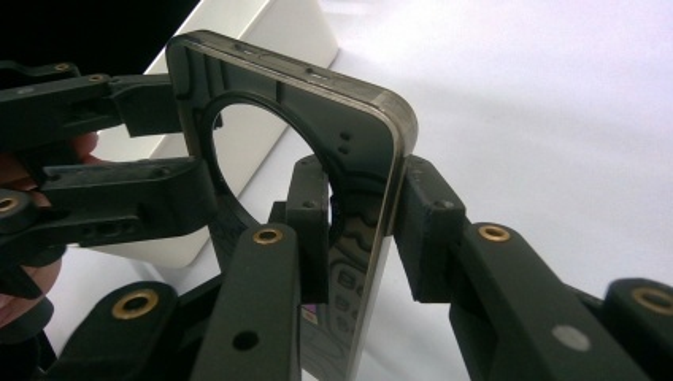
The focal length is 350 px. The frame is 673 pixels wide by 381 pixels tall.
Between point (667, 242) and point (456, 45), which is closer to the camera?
point (667, 242)

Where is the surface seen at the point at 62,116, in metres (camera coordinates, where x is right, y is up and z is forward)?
(-0.102, 0.028, 0.128)

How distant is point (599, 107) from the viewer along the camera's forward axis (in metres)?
0.21

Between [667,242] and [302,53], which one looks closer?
[667,242]

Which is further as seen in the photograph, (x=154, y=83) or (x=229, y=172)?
(x=229, y=172)

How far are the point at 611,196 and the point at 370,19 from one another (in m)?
0.27

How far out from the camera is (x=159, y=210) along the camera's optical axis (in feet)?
0.27

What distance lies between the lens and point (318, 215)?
68 mm

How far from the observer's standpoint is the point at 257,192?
1.016 ft

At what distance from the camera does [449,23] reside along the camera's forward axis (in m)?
0.30

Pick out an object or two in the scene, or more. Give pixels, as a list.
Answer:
- bin (272,48)
- case (357,119)

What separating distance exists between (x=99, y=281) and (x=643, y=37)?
1.640ft

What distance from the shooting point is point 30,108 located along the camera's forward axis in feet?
0.40

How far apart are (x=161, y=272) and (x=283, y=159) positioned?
0.15 metres

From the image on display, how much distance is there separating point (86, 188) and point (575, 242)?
0.713ft

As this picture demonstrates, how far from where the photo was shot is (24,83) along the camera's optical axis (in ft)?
0.43

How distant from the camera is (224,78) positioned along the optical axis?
0.09m

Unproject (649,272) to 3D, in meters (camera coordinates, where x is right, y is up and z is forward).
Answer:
(0.152, -0.040, 0.166)
